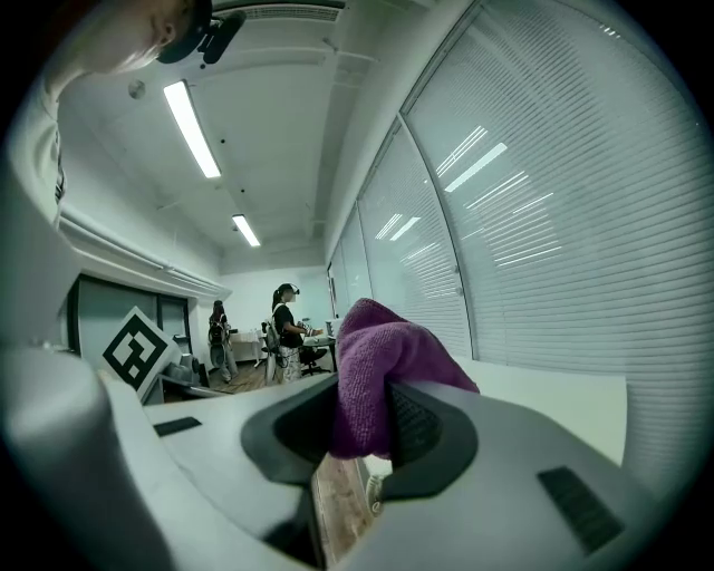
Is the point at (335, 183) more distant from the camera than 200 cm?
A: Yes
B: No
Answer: A
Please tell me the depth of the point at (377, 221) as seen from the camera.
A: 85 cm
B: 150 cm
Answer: B
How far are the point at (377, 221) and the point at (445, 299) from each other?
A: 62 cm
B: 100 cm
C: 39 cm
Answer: B
